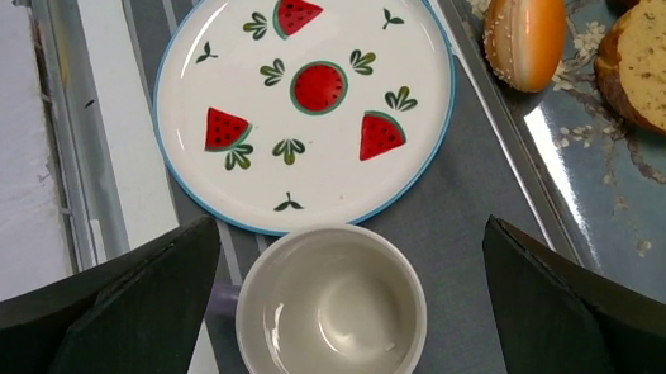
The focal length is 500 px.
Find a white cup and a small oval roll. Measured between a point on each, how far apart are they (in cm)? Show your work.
White cup: pixel (331, 321), depth ≈ 29.7 cm
Small oval roll: pixel (526, 27), depth ≈ 29.2 cm
Gap in the image plane ≈ 20.9 cm
Depth gap = 29.7 − 29.2 = 0.5 cm
Distance = √(gap in the image plane² + depth gap²) = √(20.9² + 0.5²) = 20.9 cm
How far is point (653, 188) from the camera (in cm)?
30.7
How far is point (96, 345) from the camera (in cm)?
8.2
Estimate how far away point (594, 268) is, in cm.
29.8
